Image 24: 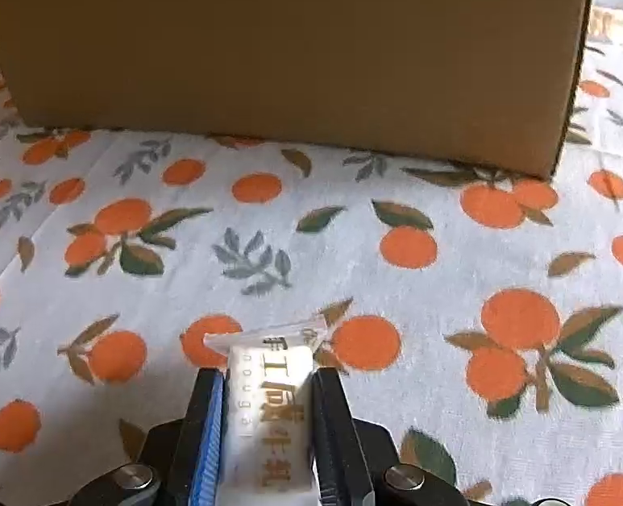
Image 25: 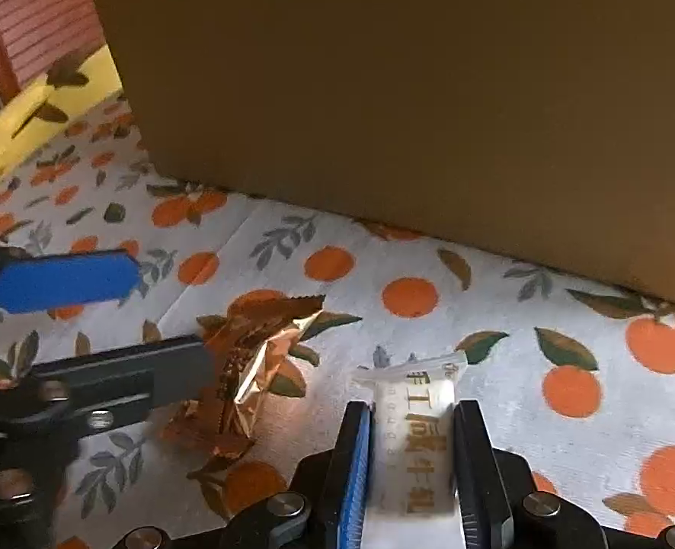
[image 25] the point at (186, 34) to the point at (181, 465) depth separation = 1.2 inches
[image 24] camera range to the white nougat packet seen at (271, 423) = 4.2 inches
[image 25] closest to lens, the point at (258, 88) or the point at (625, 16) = the point at (625, 16)
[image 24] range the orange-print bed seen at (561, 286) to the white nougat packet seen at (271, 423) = 4.4 inches
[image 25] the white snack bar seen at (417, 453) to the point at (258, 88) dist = 5.9 inches
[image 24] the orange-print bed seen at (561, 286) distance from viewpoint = 6.2 inches
